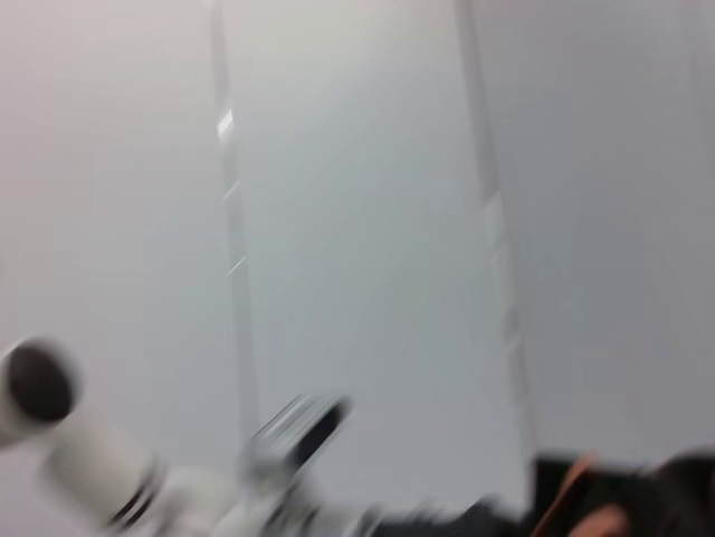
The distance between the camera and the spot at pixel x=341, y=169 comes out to 87.9 centimeters.
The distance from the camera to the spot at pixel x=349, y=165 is 87.9 centimeters.
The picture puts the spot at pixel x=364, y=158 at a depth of 87.9 centimeters.
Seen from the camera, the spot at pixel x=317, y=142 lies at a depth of 87.9 centimeters.
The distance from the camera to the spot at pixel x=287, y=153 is 87.9 centimeters.
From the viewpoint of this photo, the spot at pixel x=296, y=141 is 87.9 centimeters away.
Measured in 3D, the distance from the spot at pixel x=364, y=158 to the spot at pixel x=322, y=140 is 6.0 centimeters.
